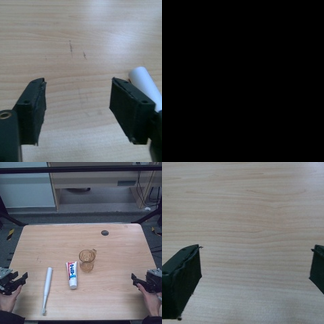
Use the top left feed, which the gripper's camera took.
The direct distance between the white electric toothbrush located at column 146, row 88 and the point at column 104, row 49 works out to 3.9 inches.
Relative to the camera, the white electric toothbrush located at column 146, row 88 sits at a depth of 8.0 inches.
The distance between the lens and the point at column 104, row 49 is 10.3 inches.
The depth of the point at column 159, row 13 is 14.8 inches.
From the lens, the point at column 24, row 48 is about 9.1 inches away.
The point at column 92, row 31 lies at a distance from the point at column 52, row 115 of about 7.4 inches.
